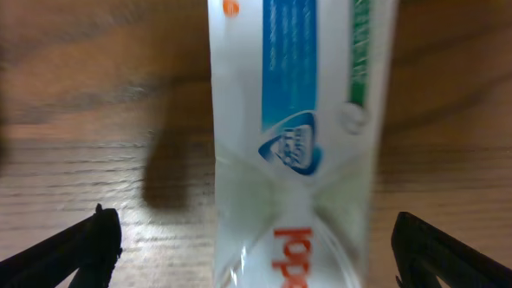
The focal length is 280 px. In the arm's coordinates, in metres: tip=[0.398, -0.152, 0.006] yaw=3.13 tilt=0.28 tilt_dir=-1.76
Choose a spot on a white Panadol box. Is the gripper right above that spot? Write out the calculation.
White Panadol box: pixel (301, 36)
Where the gripper would land: (253, 212)
Error right in the picture ≈ 0.017 m
Error up in the picture ≈ 0.066 m
Picture right, in the arm's axes = (cos(yaw), sin(yaw)) = (cos(3.13), sin(3.13)) = (-1.000, 0.012)
Picture up, in the arm's axes = (-sin(yaw), cos(yaw)) = (-0.012, -1.000)
Move = error right × picture right + error up × picture up = 0.017 × (-1.000, 0.012) + 0.066 × (-0.012, -1.000) = (-0.018, -0.066) m
New position = tip + move = (0.398, -0.152) + (-0.018, -0.066) = (0.380, -0.218) m
Length of the move = √((-0.018)² + (-0.066)²) = 0.068 m
Lined up (within 0.02 m)? 0.068 ≥ 0.02, so no
